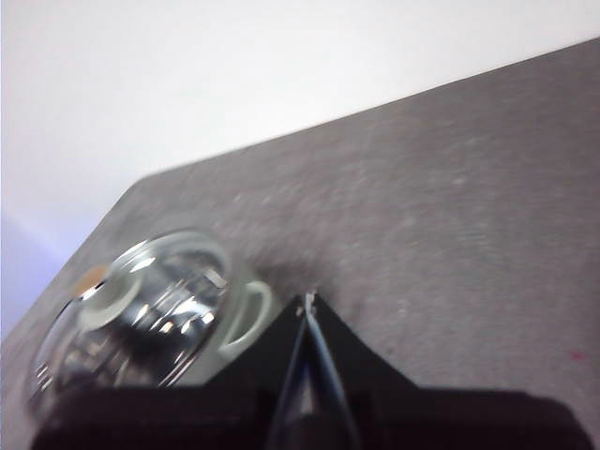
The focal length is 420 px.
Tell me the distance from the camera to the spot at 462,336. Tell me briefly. Its depth is about 15.6in.
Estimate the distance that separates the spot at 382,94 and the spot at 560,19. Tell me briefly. Best guess: 11.5in.
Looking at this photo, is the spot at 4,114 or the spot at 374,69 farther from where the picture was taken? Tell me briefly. The spot at 4,114 is more distant.
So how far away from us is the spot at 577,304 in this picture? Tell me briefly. Approximately 14.5in.
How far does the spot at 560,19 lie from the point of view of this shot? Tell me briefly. About 24.8in from the camera.
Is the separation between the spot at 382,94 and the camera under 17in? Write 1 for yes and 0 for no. 0
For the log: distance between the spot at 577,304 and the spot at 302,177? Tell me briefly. That's roughly 18.3in.
